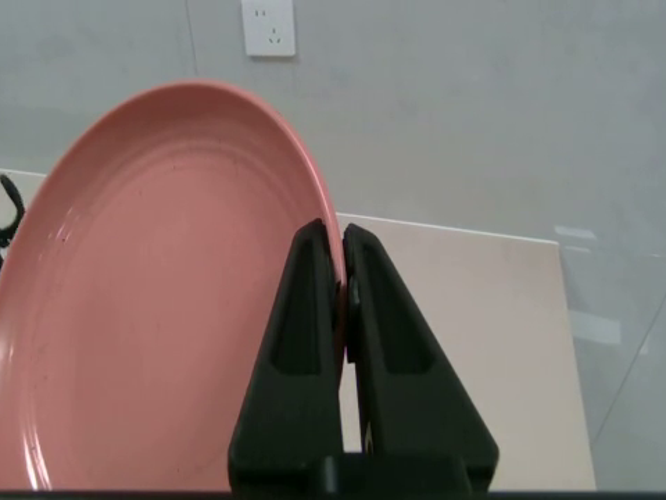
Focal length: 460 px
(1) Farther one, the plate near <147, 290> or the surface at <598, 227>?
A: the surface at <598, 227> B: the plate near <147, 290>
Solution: A
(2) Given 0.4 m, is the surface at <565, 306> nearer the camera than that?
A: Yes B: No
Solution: B
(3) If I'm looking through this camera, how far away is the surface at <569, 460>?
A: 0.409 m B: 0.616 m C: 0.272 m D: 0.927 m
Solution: A
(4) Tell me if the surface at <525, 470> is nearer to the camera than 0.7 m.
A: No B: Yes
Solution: B
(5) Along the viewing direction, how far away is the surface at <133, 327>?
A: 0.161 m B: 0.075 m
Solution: A
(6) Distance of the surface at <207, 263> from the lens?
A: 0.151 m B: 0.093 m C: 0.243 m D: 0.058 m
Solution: A
